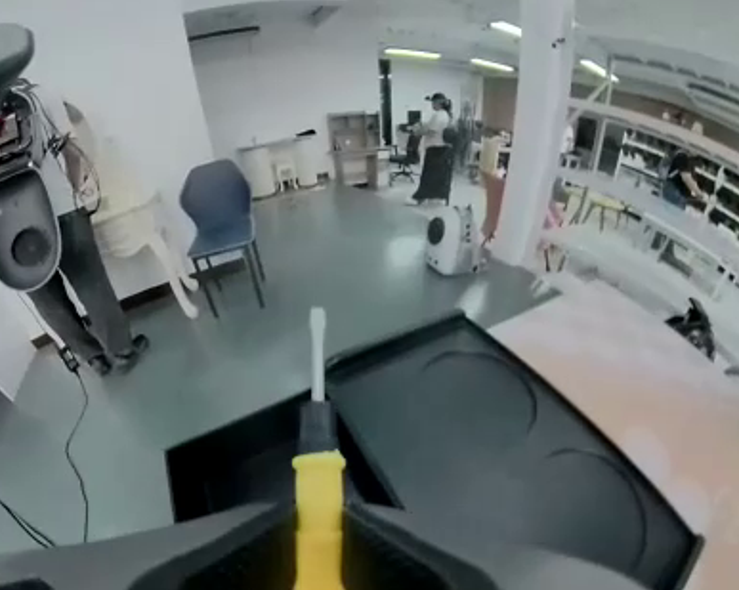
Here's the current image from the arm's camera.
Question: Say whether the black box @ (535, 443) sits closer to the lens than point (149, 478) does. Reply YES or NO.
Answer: YES

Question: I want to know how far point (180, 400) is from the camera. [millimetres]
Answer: 1154 millimetres

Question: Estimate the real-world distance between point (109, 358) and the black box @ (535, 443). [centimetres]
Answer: 193.5 centimetres

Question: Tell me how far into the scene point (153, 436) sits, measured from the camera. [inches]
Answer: 38.1 inches

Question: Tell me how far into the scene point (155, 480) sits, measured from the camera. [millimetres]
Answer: 797 millimetres

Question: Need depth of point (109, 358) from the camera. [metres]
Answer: 1.246 metres

